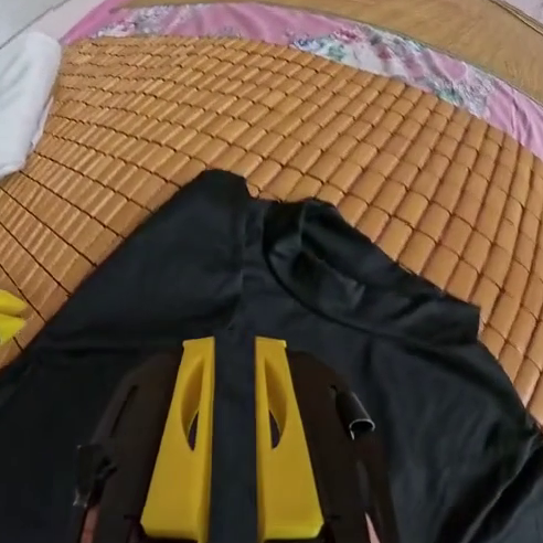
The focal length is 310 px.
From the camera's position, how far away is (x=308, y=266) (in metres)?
0.260

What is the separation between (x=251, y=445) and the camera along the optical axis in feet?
0.678

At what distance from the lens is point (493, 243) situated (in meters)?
0.265

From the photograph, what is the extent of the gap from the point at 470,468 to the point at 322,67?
50.7 cm

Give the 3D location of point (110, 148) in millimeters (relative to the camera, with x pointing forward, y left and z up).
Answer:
(373, 207, 175)

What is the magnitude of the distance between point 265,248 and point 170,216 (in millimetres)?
101

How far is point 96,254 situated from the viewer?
0.977 ft

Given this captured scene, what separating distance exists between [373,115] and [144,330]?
0.355 metres

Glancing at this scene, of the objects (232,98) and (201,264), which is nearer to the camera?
(201,264)

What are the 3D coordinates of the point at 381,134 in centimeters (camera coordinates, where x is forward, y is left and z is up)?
(34.0, -12.7, 16.1)

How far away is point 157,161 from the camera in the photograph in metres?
0.346

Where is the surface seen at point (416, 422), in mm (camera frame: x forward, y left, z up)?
(204, -114, -108)

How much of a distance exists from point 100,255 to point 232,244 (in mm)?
143

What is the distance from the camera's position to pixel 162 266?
27.5cm

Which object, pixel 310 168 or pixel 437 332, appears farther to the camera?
pixel 310 168

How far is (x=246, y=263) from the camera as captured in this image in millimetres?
272

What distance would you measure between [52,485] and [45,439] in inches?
1.76

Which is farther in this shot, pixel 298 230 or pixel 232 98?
pixel 232 98

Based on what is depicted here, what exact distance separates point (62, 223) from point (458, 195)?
44.3cm

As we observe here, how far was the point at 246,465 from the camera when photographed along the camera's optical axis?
0.198 m

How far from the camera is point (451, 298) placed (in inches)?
9.40
